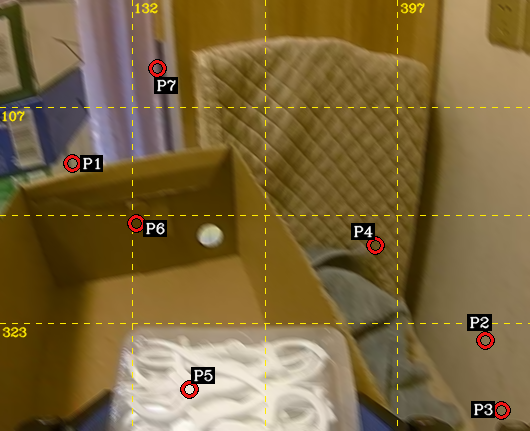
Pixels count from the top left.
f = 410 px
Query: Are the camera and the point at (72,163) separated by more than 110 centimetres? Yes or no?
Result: no
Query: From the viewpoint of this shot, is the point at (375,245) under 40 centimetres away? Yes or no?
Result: no
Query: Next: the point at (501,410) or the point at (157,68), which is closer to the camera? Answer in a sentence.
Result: Of the point at (501,410) and the point at (157,68), the shallower in depth is the point at (501,410).
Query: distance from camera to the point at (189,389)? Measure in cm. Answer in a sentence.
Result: The range from the camera to the point at (189,389) is 11.9 centimetres.
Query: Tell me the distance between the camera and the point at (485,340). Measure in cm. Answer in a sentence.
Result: The z-distance from the camera to the point at (485,340) is 71.1 centimetres.
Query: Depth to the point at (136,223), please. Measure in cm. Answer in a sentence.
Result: The point at (136,223) sits 40.3 centimetres from the camera.
